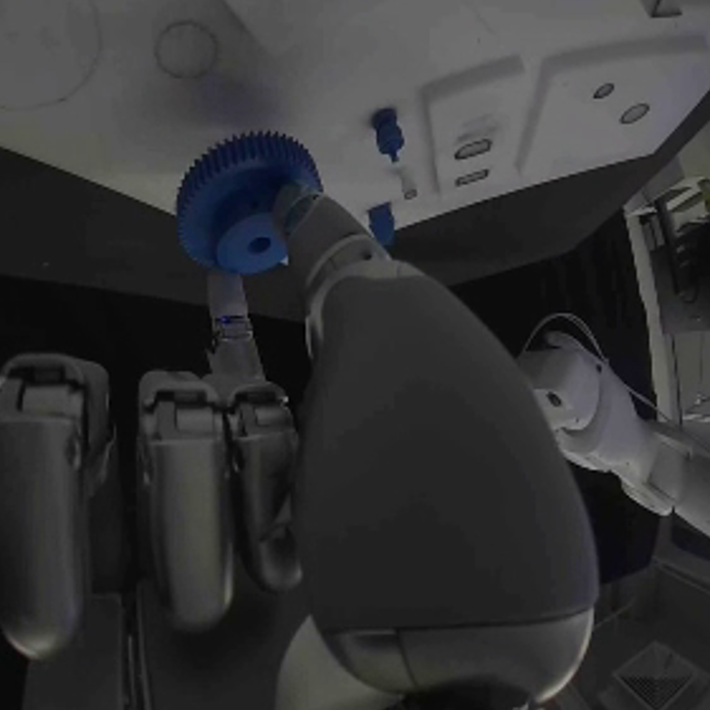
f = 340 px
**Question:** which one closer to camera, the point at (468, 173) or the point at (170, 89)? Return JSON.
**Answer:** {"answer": "point at (170, 89)"}

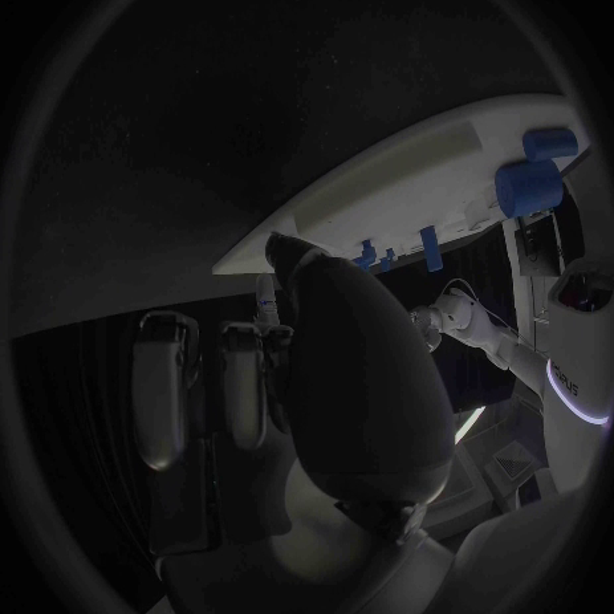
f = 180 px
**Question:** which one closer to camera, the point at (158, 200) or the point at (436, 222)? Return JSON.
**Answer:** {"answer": "point at (158, 200)"}

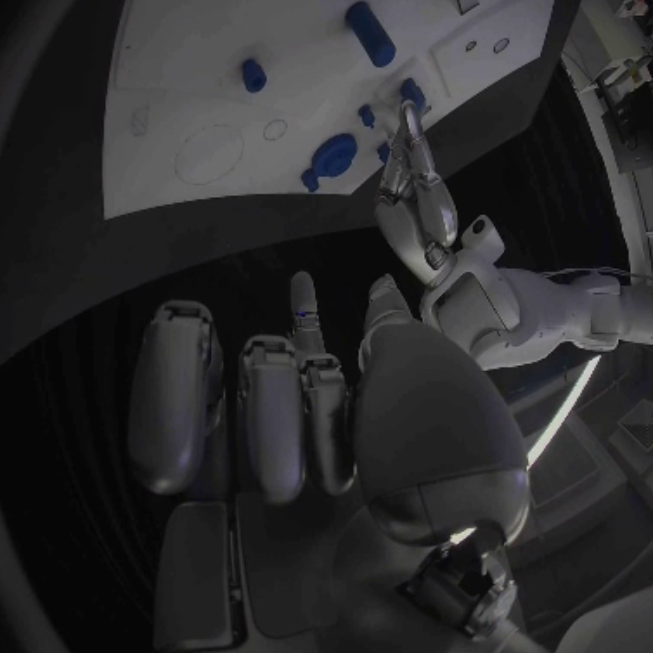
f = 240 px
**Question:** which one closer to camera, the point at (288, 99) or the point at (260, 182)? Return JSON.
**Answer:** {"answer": "point at (288, 99)"}

